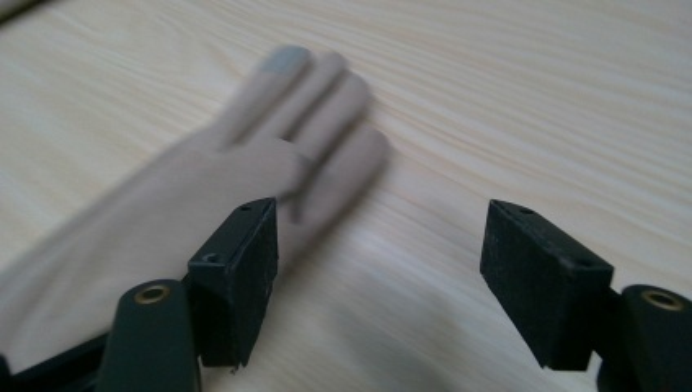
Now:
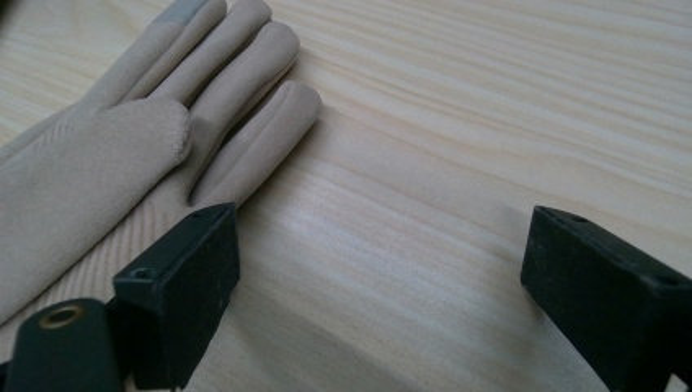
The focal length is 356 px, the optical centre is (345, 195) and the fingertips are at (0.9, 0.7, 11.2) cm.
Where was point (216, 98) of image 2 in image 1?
[309, 138]
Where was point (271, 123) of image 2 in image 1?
[350, 160]
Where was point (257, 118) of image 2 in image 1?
[340, 156]
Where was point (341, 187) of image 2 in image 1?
[402, 215]
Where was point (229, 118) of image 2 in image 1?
[318, 154]
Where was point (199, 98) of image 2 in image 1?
[294, 136]
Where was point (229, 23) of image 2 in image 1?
[316, 74]
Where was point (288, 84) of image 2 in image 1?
[362, 127]
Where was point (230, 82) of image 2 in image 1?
[320, 125]
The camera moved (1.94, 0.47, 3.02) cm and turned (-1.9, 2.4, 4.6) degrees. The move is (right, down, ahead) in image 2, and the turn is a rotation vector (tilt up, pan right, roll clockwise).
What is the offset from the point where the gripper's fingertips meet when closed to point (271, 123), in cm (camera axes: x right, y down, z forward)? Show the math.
Match in image 1: (350, 160)
Lens distortion: small
Without the rotation = (350, 160) rotated by (1.9, -2.4, -4.6) degrees = (332, 148)
Shift in x = 332 - 271 = 61 px
Pixels from centre = 332 - 345 = -13 px
Depth = (focal length * move right - pixels from centre * move ahead) / shift = (356 * 1.94 - (-13) * 3.02) / 61 = (690.64 - (-39.26)) / 61 = 729.9 / 61 = 12.0 cm
Right of the camera = (x - centre x) * depth / focal length = (271 - 345) * 12.0 / 356 = -2.5 cm
Down from the camera = (y - centre y) * depth / focal length = (123 - 195) * 12.0 / 356 = -2.4 cm
From the fingertips = (right, down, depth) - fingertips = (-2.5, -2.4, 12.0) - (0.9, 0.7, 11.2) = (-3.4, -3.1, 0.8) cm
Between the fingers? no
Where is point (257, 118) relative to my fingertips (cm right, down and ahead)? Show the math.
Match in image 1: (340, 156)
Lens distortion: small
Without the rotation = (340, 156) rotated by (1.9, -2.4, -4.6) degrees = (321, 145)
Shift in x = 321 - 257 = 64 px
Pixels from centre = 321 - 345 = -24 px
Depth = (focal length * move right - pixels from centre * move ahead) / shift = (356 * 1.94 - (-24) * 3.02) / 64 = (690.64 - (-72.48)) / 64 = 763.12 / 64 = 11.9 cm
Right of the camera = (x - centre x) * depth / focal length = (257 - 345) * 11.9 / 356 = -2.9 cm
Down from the camera = (y - centre y) * depth / focal length = (118 - 195) * 11.9 / 356 = -2.6 cm
From the fingertips = (right, down, depth) - fingertips = (-2.9, -2.6, 11.9) - (0.9, 0.7, 11.2) = (-3.8, -3.3, 0.7) cm
Between the fingers? no
